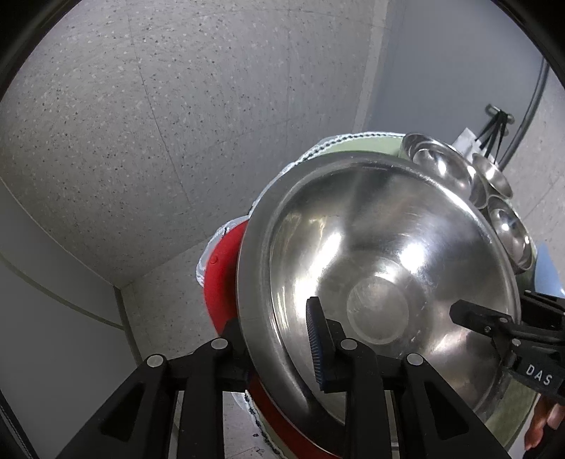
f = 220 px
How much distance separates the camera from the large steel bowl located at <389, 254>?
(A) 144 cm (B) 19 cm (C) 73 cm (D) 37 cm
B
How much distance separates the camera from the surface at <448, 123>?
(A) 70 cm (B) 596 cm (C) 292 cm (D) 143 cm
A
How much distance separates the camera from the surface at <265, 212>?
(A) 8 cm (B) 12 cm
B
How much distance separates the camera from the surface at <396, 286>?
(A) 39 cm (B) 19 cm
B
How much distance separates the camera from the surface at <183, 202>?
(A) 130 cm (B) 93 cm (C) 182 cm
B
